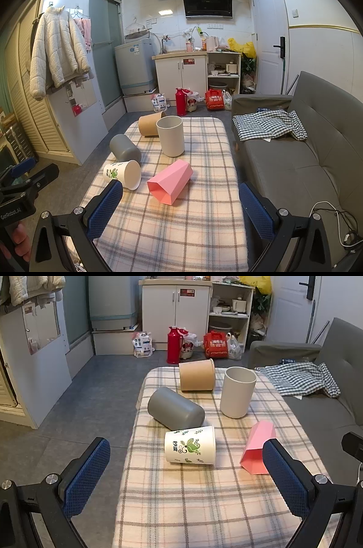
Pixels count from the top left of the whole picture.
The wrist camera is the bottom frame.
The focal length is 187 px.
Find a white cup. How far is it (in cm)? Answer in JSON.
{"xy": [237, 391], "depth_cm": 37.8}
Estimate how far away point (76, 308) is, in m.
1.455
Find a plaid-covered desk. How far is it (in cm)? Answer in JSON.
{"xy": [192, 512], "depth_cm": 23.5}
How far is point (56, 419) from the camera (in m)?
1.047
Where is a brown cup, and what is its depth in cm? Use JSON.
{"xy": [197, 374], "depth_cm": 46.4}
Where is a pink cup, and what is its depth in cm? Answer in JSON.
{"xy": [258, 448], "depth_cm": 27.6}
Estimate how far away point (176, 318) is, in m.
1.893
